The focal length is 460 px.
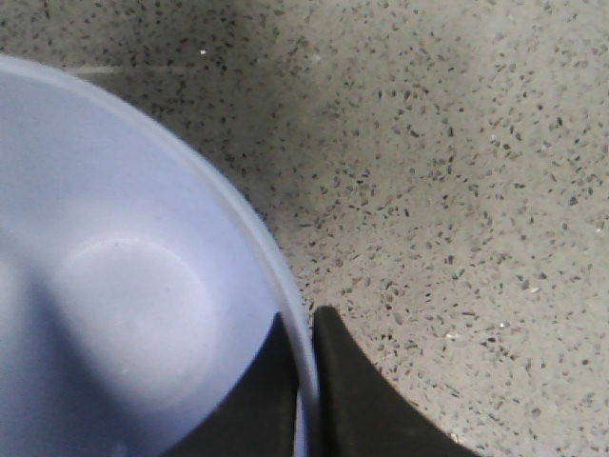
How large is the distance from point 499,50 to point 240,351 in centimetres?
13.8

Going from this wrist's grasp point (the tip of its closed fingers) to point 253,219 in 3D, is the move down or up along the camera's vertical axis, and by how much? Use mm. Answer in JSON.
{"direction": "up", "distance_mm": 32}

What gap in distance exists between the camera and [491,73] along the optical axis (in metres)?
0.170

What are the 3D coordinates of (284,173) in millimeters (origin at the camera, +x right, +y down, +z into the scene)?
(-9, -16, 171)

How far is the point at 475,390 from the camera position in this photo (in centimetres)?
16.8

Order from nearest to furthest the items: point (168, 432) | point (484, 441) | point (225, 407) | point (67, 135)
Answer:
point (225, 407) → point (67, 135) → point (168, 432) → point (484, 441)

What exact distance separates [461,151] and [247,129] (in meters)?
0.079

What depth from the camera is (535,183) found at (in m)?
0.169

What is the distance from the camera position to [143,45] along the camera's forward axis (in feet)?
0.567

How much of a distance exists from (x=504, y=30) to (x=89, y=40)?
0.152m

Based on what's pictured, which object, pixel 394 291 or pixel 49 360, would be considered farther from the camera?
pixel 394 291

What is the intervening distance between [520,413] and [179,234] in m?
0.134

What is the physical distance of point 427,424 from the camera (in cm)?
6.8

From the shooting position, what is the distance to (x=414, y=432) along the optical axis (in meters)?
0.066

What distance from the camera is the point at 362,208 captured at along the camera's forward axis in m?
0.170

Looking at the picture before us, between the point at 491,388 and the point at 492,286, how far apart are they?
0.120 feet

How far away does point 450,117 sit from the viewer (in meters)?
0.170

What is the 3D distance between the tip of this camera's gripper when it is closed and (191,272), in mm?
49

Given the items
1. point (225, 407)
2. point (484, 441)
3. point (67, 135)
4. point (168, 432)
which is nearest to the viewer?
point (225, 407)

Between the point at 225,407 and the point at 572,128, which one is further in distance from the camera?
the point at 572,128

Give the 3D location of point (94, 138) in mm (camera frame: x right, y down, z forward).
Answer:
(-54, -20, 118)

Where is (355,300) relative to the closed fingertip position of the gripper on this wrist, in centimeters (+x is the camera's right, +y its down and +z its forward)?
(1.7, -0.2, 5.3)

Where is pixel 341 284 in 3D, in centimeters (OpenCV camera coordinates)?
(1.2, 2.4, 17.0)

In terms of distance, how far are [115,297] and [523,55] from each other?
6.45 inches

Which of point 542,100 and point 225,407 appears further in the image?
point 542,100

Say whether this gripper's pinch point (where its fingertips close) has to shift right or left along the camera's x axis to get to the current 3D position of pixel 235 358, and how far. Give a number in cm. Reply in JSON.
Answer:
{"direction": "left", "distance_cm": 2.3}

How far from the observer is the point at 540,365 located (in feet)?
0.550
